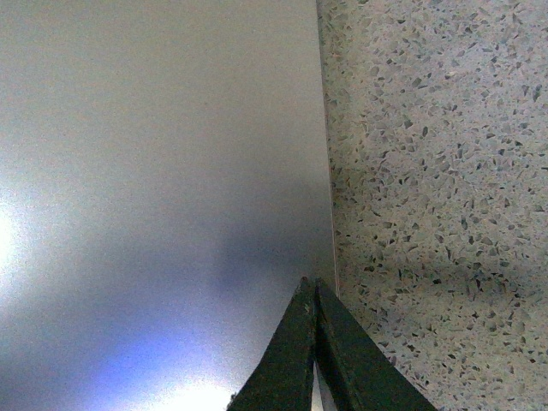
Check whether the distance from the camera to the surface at x=119, y=56 exceeds 2.3 inches.
Yes
The surface at x=195, y=354 and the surface at x=119, y=56: distance? Spell it out.
Four inches
Estimate depth: the surface at x=290, y=130. Spell it out.
Five inches
